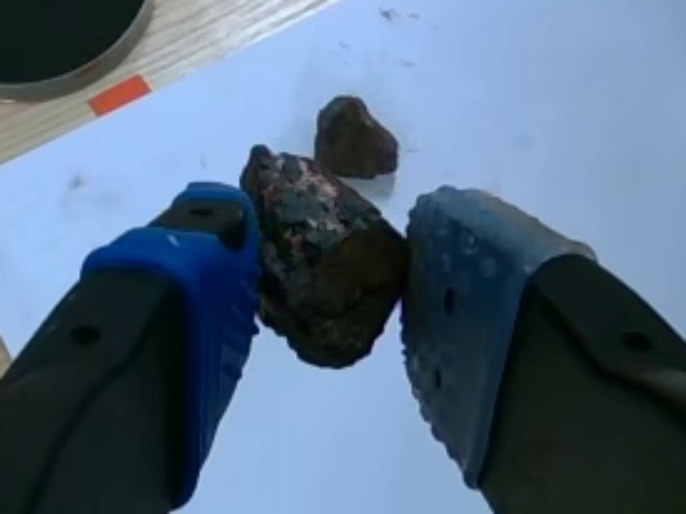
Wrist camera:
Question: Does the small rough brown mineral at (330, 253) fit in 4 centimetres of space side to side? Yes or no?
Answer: yes

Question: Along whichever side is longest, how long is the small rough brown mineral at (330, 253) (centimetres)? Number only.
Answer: 2.8

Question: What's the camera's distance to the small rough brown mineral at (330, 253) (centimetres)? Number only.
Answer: 13.1

